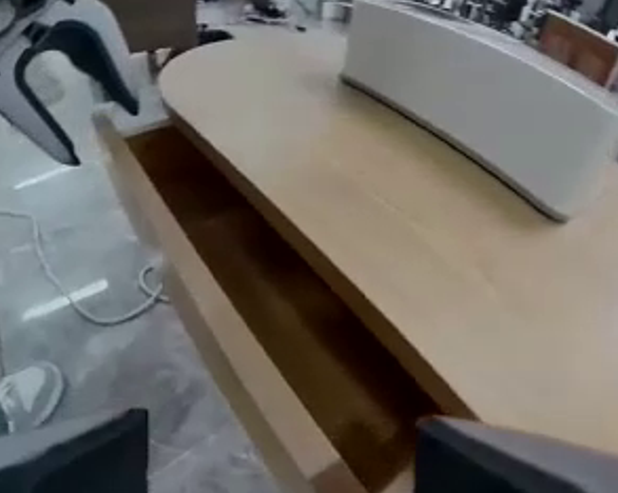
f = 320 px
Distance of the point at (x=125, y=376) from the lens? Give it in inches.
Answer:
approx. 19.4 in
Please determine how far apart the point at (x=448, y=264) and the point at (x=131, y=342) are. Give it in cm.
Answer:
approx. 58.7 cm
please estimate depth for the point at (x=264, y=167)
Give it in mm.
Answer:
approx. 189 mm
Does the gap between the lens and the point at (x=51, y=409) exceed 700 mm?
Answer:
no
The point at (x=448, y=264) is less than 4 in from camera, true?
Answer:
no
